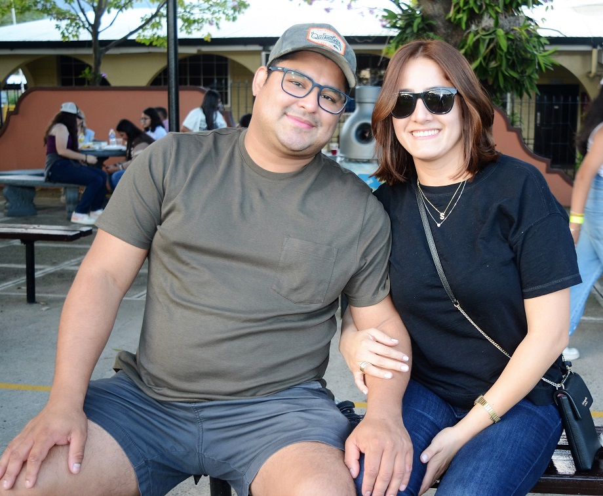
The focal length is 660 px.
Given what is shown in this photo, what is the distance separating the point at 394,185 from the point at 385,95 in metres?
0.35

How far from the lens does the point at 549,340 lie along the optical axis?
7.04ft

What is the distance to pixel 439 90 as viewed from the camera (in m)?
2.33

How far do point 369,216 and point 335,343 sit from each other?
2862mm

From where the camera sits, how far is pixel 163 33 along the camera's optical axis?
1655 cm

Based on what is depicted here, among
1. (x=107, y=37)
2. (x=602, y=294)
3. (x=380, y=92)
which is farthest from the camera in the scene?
(x=107, y=37)

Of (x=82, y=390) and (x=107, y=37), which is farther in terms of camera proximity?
(x=107, y=37)

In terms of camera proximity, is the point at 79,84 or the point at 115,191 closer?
the point at 115,191

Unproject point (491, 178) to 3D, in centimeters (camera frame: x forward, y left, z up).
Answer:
(227, -65, 24)

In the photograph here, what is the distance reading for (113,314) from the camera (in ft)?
7.70

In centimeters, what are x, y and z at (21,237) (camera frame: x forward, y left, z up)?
(546, 230, 8)

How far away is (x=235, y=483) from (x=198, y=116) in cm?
834

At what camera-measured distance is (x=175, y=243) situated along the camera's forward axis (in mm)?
2309

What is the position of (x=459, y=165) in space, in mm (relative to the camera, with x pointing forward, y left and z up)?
(2377, -565, 297)

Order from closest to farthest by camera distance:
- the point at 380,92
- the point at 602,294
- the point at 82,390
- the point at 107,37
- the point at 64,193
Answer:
the point at 82,390
the point at 380,92
the point at 602,294
the point at 64,193
the point at 107,37

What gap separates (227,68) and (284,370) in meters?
18.7

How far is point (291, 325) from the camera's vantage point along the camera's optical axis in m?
2.29

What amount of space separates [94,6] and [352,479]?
51.3 ft

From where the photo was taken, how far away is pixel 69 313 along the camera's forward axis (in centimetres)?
225

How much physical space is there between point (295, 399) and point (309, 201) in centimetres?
70

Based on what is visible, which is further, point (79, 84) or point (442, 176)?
point (79, 84)

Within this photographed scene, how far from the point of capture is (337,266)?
2.32 meters

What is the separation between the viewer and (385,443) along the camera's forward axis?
2020 mm
